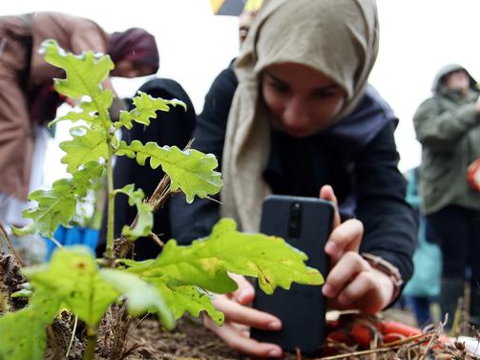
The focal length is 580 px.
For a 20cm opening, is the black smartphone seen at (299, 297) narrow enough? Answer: yes
